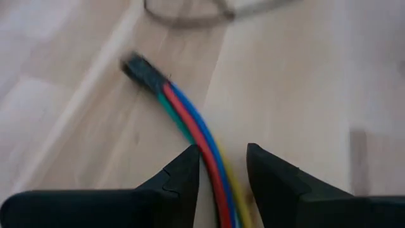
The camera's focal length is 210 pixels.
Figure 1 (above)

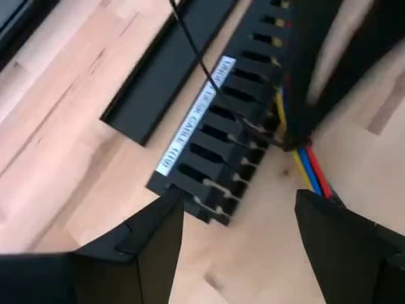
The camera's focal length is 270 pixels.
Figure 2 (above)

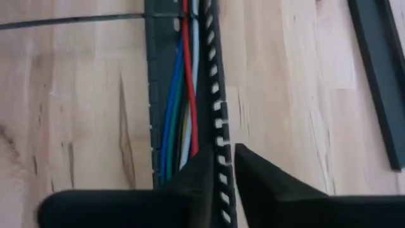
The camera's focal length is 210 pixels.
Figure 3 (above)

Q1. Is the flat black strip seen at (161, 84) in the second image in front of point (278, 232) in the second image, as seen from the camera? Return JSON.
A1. {"estimate": false}

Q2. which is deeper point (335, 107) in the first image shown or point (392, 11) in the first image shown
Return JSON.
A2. {"estimate": "point (392, 11) in the first image shown"}

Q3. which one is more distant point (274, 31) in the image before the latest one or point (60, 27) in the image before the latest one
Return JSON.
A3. {"estimate": "point (60, 27) in the image before the latest one"}

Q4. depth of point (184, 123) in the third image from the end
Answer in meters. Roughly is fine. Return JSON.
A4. {"estimate_m": 0.12}

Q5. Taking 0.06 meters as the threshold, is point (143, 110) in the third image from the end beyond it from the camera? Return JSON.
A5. {"estimate": true}

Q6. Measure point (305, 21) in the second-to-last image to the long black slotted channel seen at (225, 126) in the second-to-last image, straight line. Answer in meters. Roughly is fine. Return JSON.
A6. {"estimate_m": 0.09}

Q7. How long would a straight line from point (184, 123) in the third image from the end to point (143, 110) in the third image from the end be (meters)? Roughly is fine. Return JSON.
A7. {"estimate_m": 0.03}

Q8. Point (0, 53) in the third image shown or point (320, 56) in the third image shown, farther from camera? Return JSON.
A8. {"estimate": "point (320, 56) in the third image shown"}

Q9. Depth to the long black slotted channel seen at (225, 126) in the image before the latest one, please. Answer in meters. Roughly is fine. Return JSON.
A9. {"estimate_m": 0.18}

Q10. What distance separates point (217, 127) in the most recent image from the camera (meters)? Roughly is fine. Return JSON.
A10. {"estimate_m": 0.15}

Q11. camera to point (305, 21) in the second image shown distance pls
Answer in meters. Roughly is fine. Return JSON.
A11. {"estimate_m": 0.10}

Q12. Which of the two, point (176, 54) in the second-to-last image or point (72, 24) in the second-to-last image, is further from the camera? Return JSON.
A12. {"estimate": "point (72, 24) in the second-to-last image"}

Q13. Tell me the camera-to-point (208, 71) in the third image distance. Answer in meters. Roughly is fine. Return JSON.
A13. {"estimate_m": 0.16}

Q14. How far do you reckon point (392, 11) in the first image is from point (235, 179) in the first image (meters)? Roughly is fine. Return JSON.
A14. {"estimate_m": 0.20}

